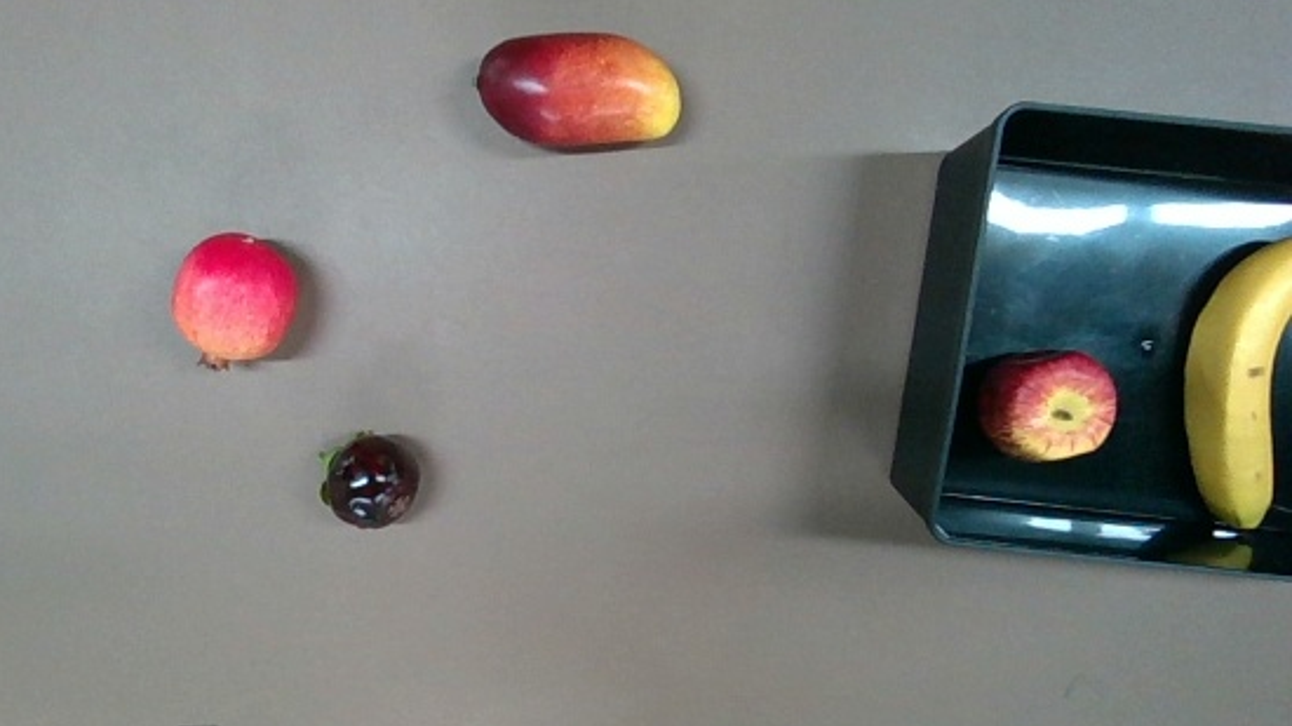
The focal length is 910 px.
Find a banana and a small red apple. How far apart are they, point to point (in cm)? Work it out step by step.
Banana: pixel (1241, 320), depth ≈ 55.2 cm
Small red apple: pixel (1048, 402), depth ≈ 53.3 cm
Gap in the image plane ≈ 13.9 cm
Depth gap = 55.2 - 53.3 = 1.9 cm
Straight-line distance = √(gap in the image plane² + depth gap²) = √(13.9² + 1.9²) = 14.0 cm
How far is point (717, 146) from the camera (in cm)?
58.2
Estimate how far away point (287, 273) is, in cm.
57.4
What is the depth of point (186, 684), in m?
0.661
